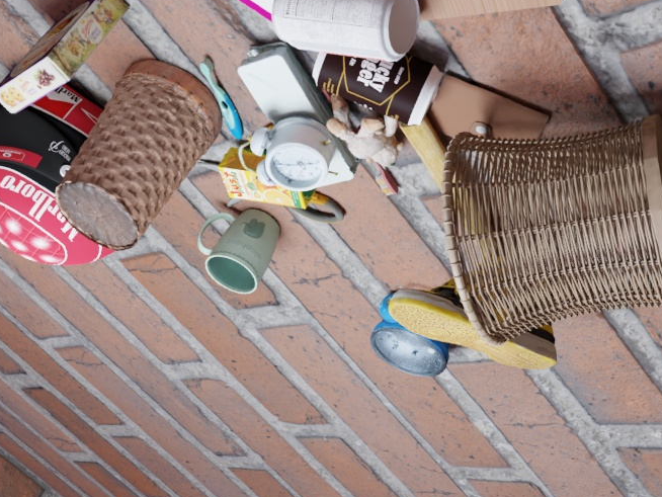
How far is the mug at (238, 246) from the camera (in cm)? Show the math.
Opposite edges: (248, 208), (247, 294)
Physical span across the line of sight ≈ 12.4 cm
Apparent span = √((248 - 247)² + (294 - 208)²) = 86 px
Focal length ≈ 930 px
Distance from the camera = focal length × physical span / apparent span = 930 × 12.4 / 86 = 134.1 cm
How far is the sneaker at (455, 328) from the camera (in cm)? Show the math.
Opposite edges: (383, 300), (556, 362)
Physical span across the line of sight ≈ 21.6 cm
Apparent span = √((556 - 383)² + (362 - 300)²) = 184 px
Distance from the camera = focal length × physical span / apparent span = 930 × 21.6 / 184 = 109.2 cm
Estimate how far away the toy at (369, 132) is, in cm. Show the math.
Opposite edges: (326, 121), (398, 151)
Physical span across the line of sight ≈ 9.0 cm
Apparent span = √((398 - 326)² + (151 - 121)²) = 78 px
Distance from the camera = focal length × physical span / apparent span = 930 × 9.0 / 78 = 107.3 cm
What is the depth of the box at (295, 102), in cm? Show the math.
Opposite edges: (276, 42), (310, 189)
Physical span across the line of sight ≈ 18.4 cm
Apparent span = √((310 - 276)² + (189 - 42)²) = 151 px
Distance from the camera = focal length × physical span / apparent span = 930 × 18.4 / 151 = 113.3 cm
